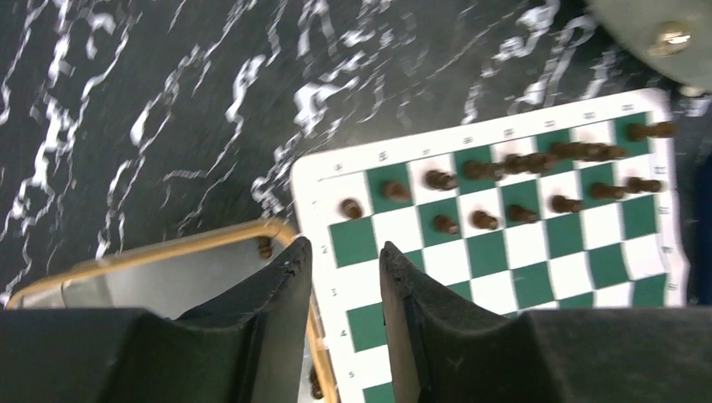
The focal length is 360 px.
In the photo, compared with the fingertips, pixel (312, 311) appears lower.
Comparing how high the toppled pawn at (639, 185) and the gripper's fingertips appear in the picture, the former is higher.
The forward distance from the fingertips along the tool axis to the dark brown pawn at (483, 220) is 3.8 in.
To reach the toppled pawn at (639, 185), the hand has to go right.
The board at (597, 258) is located 11.3 in from the end effector's fingertips.
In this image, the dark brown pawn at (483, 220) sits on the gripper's right.
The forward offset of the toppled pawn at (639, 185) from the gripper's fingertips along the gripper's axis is 5.1 in.
